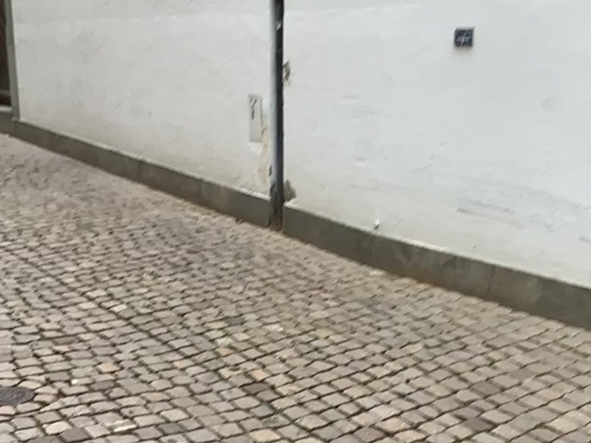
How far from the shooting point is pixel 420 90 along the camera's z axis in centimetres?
499

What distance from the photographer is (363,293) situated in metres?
4.89

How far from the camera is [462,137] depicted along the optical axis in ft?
15.8

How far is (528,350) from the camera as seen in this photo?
4154 millimetres

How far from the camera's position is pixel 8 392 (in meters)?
3.68

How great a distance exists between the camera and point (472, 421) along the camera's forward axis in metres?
3.54

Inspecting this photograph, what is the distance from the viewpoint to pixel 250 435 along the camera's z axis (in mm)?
3435
